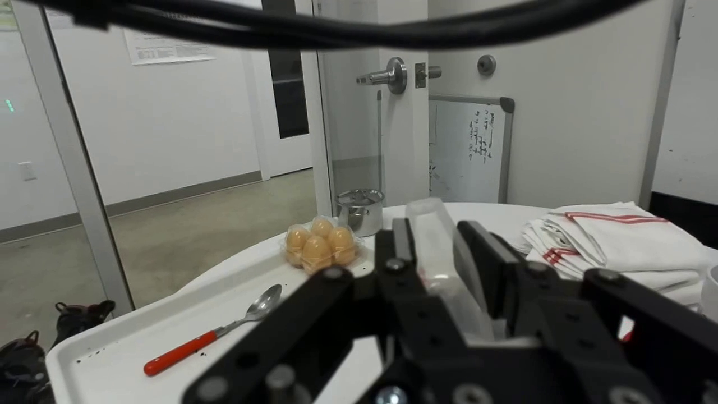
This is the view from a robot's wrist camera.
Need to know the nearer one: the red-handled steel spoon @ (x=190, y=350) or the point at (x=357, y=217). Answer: the red-handled steel spoon @ (x=190, y=350)
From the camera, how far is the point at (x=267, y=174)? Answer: 414.0 centimetres
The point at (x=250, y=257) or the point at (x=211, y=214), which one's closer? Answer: the point at (x=250, y=257)
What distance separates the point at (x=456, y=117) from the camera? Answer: 125.1 centimetres
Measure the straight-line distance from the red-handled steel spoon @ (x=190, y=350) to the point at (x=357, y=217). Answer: 36.2 centimetres
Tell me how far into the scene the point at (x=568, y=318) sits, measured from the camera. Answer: 9.7 centimetres
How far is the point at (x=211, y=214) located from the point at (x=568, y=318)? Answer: 345.2 centimetres
